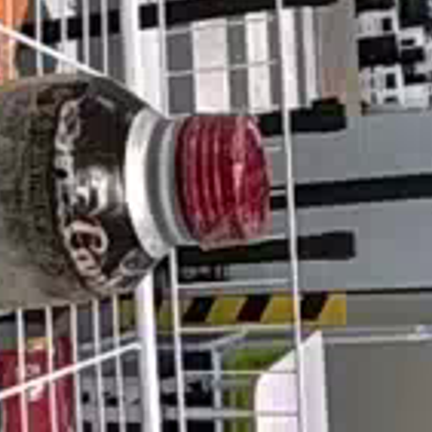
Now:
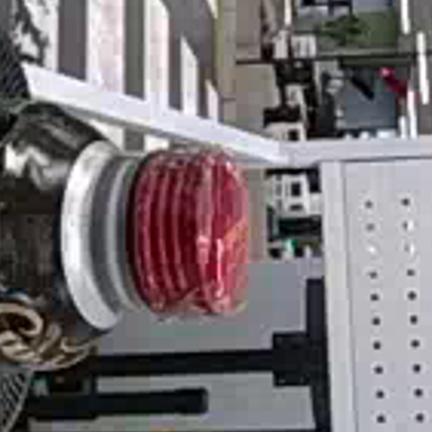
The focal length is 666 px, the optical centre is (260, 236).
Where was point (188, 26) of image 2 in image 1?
out of view
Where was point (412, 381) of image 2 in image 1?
out of view
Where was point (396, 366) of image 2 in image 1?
out of view
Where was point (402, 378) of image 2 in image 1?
out of view
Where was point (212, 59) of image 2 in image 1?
out of view
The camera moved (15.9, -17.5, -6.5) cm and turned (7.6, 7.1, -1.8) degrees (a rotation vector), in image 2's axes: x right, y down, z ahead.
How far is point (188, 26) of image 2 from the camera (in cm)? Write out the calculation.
Same point in image 1: out of view, so can't triangulate
Estimated depth ~ 564.5 cm
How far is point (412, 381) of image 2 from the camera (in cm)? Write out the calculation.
Same point in image 1: out of view, so can't triangulate
Estimated depth ~ 43.7 cm
